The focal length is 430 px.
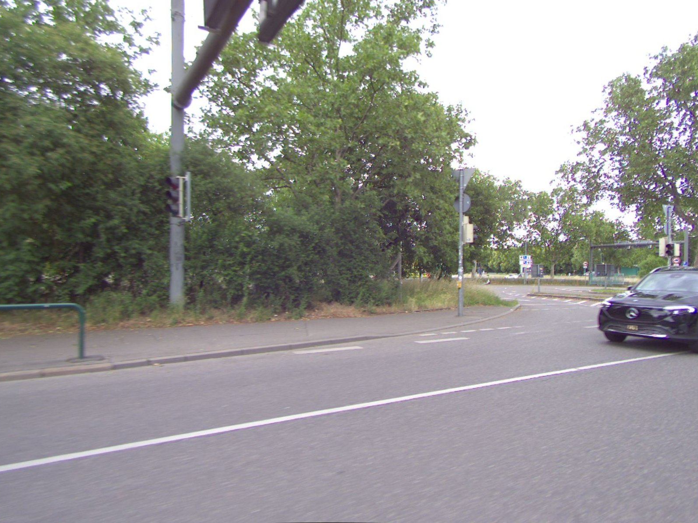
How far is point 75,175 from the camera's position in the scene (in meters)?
9.32

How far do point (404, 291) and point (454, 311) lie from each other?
13.2ft

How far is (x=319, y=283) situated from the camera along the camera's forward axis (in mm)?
13333

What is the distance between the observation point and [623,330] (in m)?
10.2

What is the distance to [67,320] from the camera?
907cm

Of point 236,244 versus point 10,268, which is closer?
point 10,268

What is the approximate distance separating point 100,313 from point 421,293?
37.5 feet

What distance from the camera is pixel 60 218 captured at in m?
9.35

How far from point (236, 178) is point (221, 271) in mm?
2531

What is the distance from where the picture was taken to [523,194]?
55210mm

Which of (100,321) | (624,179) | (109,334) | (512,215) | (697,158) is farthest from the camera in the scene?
(512,215)

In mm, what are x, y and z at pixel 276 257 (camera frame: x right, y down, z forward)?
(-2029, -97, 11939)

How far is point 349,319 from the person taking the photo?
11.6 m

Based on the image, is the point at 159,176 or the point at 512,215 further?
the point at 512,215

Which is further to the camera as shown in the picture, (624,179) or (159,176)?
(624,179)

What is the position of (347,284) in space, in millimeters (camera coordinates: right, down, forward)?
(-70, 734, 13899)

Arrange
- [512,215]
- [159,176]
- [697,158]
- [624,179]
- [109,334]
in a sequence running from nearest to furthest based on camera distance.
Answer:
[109,334], [159,176], [697,158], [624,179], [512,215]

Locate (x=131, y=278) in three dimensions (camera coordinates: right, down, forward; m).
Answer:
(-5.58, 0.42, 10.80)

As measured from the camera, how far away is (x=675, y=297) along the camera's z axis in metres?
9.18

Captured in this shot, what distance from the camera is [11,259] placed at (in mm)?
8955

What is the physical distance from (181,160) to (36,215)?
11.4ft

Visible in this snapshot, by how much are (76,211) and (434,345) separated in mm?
8695

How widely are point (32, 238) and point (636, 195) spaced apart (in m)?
38.1
